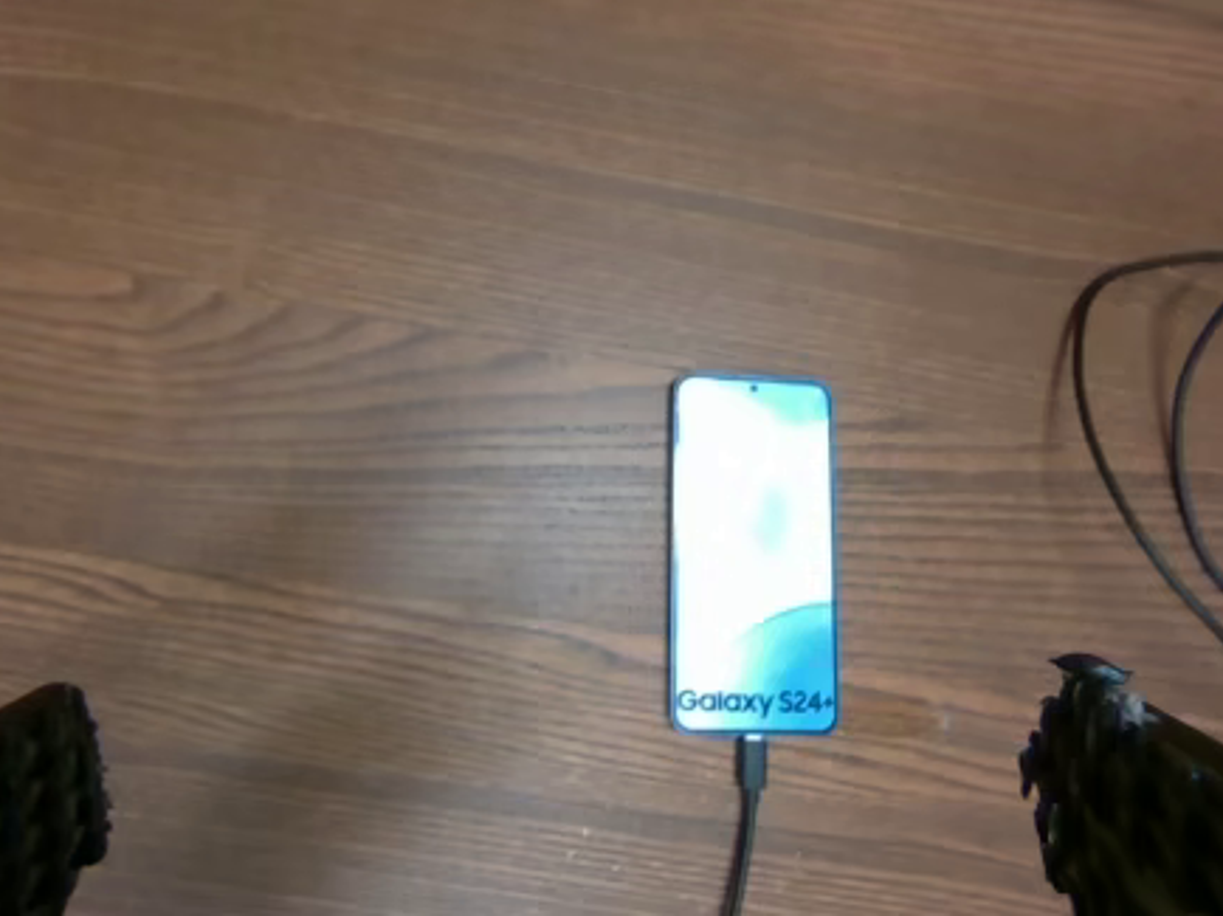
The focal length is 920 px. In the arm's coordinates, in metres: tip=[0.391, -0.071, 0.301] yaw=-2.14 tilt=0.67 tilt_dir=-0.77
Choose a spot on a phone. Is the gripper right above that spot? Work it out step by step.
Phone: pixel (753, 460)
Spot straight below the gripper: (422, 626)
Gap right in the picture ≈ 0.145 m
Gap up in the picture ≈ 0.074 m
Picture right, in the arm's axes = (cos(yaw), sin(yaw)) = (cos(-2.14), sin(-2.14)) = (-0.539, -0.842)
Picture up, in the arm's axes = (-sin(yaw), cos(yaw)) = (0.842, -0.539)
Move = gap right * picture right + gap up * picture up = 0.145 * (-0.539, -0.842) + 0.074 * (0.842, -0.539) = (-0.016, -0.162) m
Goal = tip + move = (0.391, -0.071) + (-0.016, -0.162) = (0.375, -0.233) m
Distance to move = sqrt((-0.016)^2 + (-0.162)^2) = 0.163 m
Lined up (within 0.02 m)? 0.163 >= 0.02, so no
